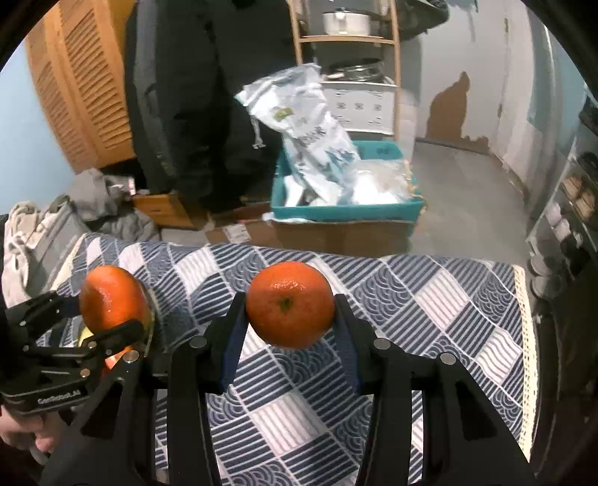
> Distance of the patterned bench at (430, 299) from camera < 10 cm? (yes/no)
no
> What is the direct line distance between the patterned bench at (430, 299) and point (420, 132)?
145.3 cm
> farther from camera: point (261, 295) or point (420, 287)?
point (420, 287)
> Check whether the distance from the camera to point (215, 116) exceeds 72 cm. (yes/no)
no
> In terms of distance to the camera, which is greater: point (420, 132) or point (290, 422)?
point (420, 132)
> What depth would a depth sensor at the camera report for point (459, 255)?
74.6 cm
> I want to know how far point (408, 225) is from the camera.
49.6 cm
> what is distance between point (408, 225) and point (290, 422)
47.2 cm
